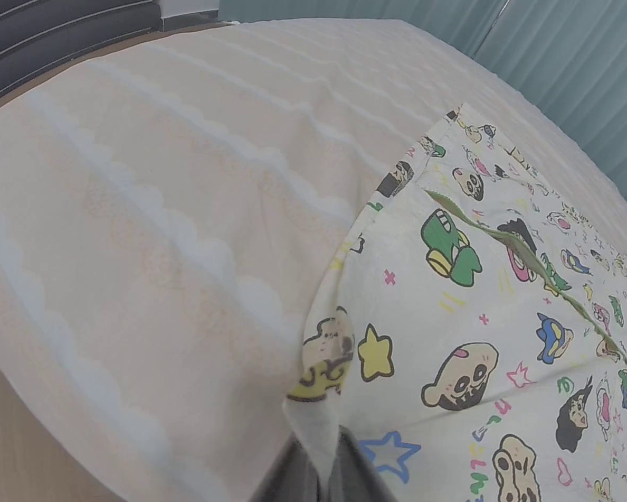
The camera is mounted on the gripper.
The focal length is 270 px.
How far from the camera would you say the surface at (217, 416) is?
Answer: About 96 millimeters.
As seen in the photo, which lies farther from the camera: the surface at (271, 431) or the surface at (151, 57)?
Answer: The surface at (151, 57).
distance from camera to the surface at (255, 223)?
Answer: About 148 millimeters.
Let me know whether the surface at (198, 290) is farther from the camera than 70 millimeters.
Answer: Yes.
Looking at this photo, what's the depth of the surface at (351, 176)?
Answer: About 196 millimeters.
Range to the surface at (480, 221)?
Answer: About 202 millimeters.
